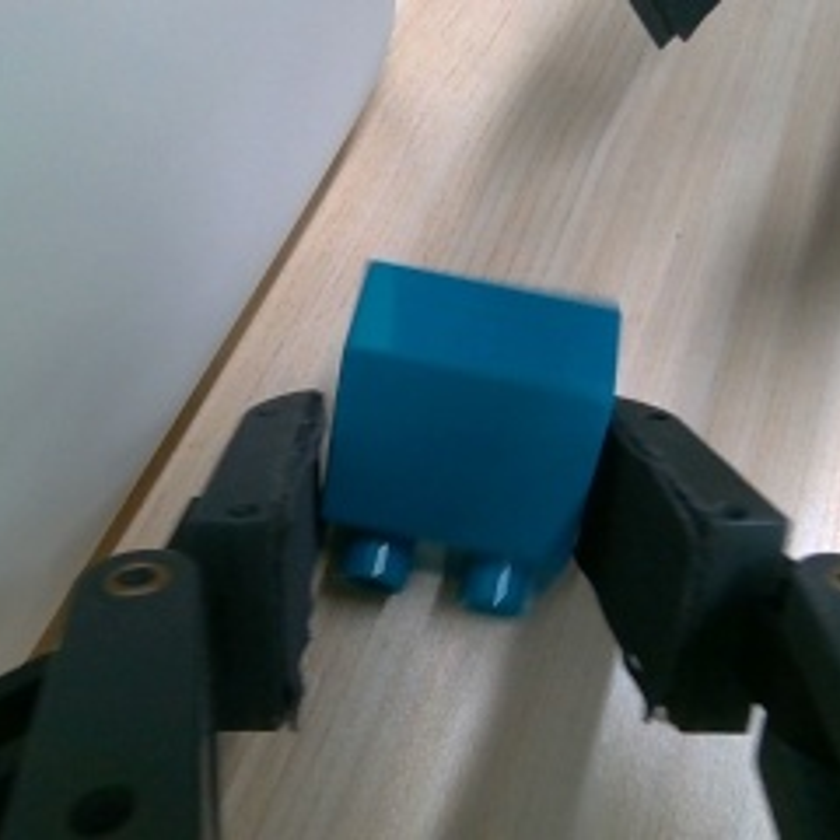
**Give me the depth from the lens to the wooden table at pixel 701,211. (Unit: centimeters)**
Estimated at 13.8 cm.

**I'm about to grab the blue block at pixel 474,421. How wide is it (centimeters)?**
About 3.0 cm, judging by the image.

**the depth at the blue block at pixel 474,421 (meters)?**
That's 0.083 m.

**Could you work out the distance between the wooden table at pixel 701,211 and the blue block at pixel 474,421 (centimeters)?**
Straight line: 8.2 cm.

